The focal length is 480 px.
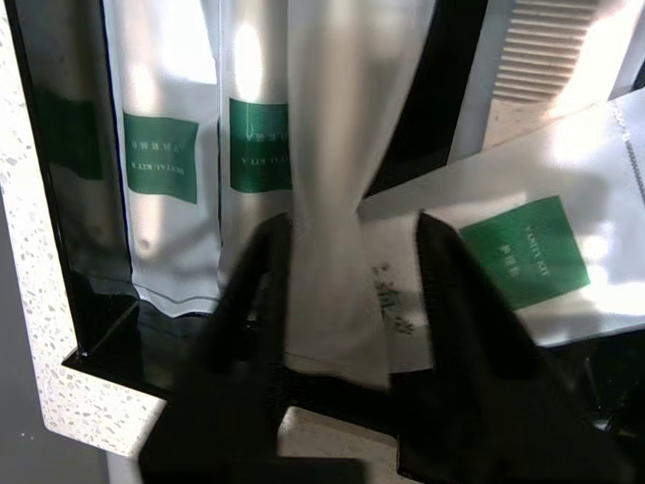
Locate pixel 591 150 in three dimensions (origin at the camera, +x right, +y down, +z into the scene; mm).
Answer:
(70, -24, 126)

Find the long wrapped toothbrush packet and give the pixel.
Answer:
(336, 130)

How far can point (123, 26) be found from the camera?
0.139 meters

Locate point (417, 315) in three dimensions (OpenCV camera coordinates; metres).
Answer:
(0.030, 0.023, 0.150)

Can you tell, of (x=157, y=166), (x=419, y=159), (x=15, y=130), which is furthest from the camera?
(x=15, y=130)

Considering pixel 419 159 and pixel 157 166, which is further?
pixel 157 166

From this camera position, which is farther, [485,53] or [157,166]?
[157,166]

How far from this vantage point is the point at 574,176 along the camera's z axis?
12.9 centimetres

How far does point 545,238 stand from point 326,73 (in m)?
0.076

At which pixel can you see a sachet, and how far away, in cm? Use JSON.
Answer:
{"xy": [530, 250], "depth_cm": 13.8}

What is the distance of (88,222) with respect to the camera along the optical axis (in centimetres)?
16.6

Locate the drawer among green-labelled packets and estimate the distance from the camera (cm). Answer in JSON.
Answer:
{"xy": [162, 168], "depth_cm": 16.0}

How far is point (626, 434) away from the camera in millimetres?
166

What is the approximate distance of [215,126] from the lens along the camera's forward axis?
0.149m

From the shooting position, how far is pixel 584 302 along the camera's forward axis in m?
0.143

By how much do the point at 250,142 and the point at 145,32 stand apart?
43 millimetres

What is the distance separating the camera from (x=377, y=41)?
116mm

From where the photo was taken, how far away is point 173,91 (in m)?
0.146

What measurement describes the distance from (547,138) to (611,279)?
46mm
